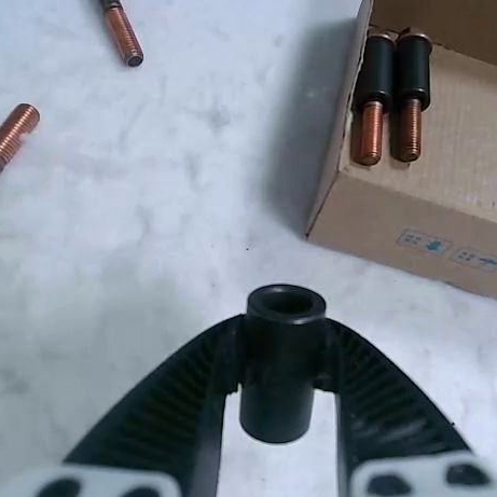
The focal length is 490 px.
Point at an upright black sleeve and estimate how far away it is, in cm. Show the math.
Location: (282, 372)
Edges: (281, 444), (288, 284)
Apparent size = sqrt((288 - 281)^2 + (444 - 284)^2) = 160 px
Actual size ≈ 4.2 cm
Depth = focal length * actual size / apparent size = 490 * 4.2 / 160 = 12.9 cm
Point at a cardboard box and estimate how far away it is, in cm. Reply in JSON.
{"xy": [460, 253], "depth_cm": 18.9}
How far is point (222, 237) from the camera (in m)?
0.20
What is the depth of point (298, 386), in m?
0.12
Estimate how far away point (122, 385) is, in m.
0.17
